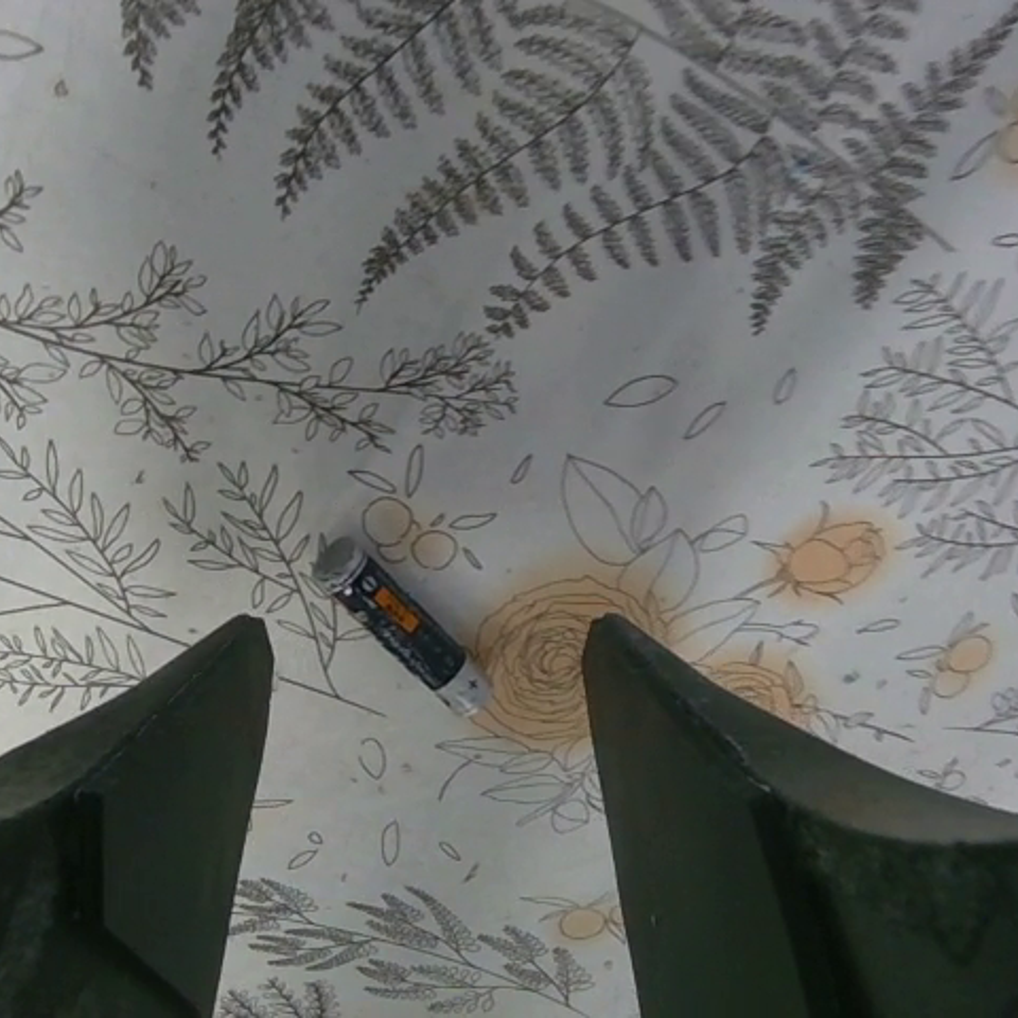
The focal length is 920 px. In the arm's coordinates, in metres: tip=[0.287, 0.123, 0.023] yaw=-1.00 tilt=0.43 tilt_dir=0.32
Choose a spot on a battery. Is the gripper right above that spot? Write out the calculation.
Battery: at (357, 582)
Going straight down, the gripper lands at: (413, 567)
Error right in the image ≈ -0.011 m
Error up in the image ≈ 0.002 m
Image right, in the arm's axes = (cos(yaw), sin(yaw)) = (cos(-1.00), sin(-1.00)) = (0.540, -0.841)
Image up, in the arm's axes = (-sin(yaw), cos(yaw)) = (0.841, 0.540)
Move = error right × image right + error up × image up = -0.011 × (0.540, -0.841) + 0.002 × (0.841, 0.540) = (-0.004, 0.010) m
Target = tip + move = (0.287, 0.123) + (-0.004, 0.010) = (0.283, 0.133) m
Distance to move = √((-0.004)² + 0.010²) = 0.011 m
Lined up (within 0.02 m)? 0.011 < 0.02, so yes
